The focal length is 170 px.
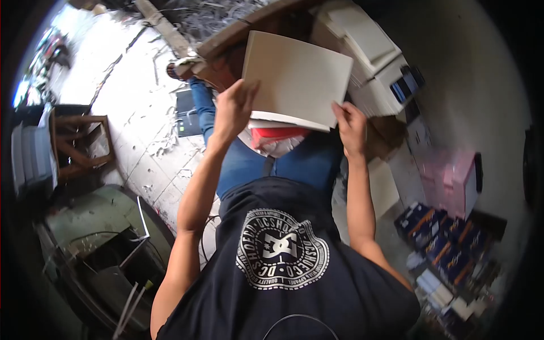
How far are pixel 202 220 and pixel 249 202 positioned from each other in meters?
0.135

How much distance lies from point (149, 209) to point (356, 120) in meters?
1.474

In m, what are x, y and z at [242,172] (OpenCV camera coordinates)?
(-0.091, 0.009, 0.533)

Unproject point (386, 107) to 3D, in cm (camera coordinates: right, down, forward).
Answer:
(44.5, -24.1, 53.8)

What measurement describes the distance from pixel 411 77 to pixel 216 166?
0.723 m

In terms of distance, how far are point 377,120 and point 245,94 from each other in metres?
1.119

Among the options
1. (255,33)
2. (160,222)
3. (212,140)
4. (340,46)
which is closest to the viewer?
(255,33)

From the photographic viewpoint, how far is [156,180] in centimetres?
112.8

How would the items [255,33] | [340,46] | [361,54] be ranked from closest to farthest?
[255,33] < [361,54] < [340,46]

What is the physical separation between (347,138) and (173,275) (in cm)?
41.9

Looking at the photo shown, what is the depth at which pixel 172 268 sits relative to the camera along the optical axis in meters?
0.238

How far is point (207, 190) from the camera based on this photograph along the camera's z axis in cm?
33.2

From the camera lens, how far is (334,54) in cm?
27.3

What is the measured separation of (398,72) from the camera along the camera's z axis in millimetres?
445

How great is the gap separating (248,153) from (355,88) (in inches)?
22.06

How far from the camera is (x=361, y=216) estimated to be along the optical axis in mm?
368

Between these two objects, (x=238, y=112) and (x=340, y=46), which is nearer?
(x=238, y=112)

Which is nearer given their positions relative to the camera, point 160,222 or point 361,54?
point 361,54

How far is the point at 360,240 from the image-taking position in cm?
36.4

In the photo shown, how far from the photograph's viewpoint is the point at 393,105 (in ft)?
1.618

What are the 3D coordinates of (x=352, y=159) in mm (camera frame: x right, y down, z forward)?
(175, -20, 349)

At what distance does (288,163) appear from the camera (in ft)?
1.686
